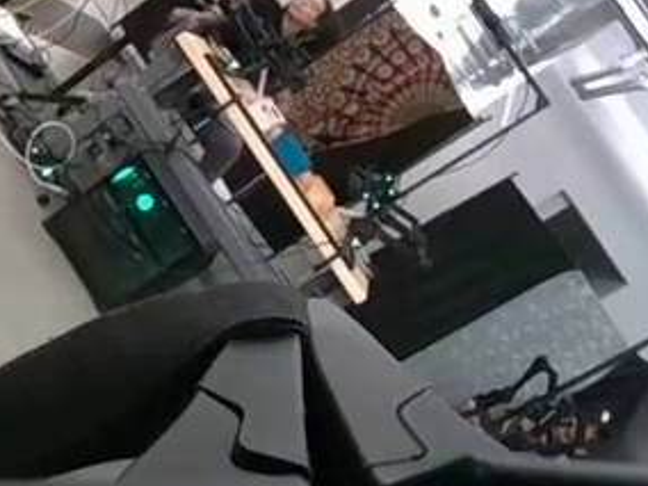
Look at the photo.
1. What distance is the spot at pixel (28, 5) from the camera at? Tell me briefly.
Looks like 3.70 m.
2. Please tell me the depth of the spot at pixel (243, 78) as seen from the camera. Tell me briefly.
That's 3.37 m.
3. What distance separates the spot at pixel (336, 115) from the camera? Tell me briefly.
Maybe 3.70 m.
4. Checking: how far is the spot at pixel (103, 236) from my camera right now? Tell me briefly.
Roughly 3.00 m.
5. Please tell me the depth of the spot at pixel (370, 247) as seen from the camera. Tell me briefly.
Around 3.70 m.
